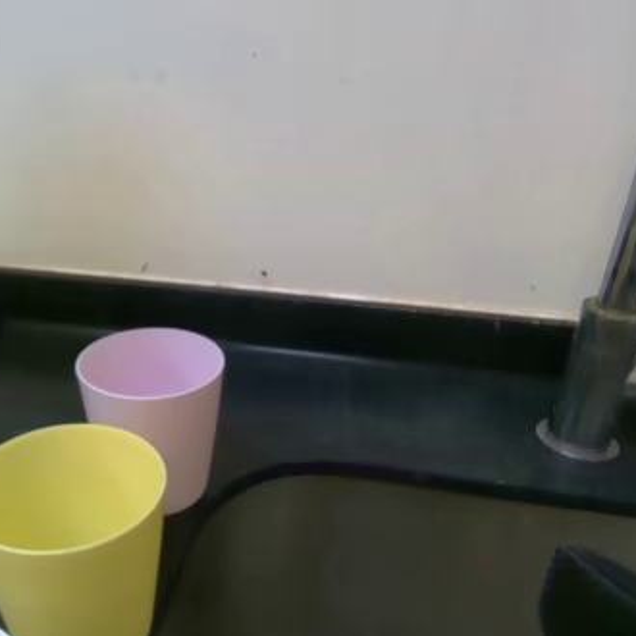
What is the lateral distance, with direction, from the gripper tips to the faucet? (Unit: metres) 0.207 metres to the right
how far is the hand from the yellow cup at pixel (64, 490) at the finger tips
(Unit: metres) 0.187 metres
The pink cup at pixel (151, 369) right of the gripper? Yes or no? no
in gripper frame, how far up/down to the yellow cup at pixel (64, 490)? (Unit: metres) 0.105 metres down
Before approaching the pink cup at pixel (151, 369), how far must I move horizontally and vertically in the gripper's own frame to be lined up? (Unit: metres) 0.056 metres to the left, then 0.100 metres down
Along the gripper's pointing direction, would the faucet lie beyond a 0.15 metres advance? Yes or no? yes
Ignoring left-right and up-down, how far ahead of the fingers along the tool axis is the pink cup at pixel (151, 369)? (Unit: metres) 0.230 metres
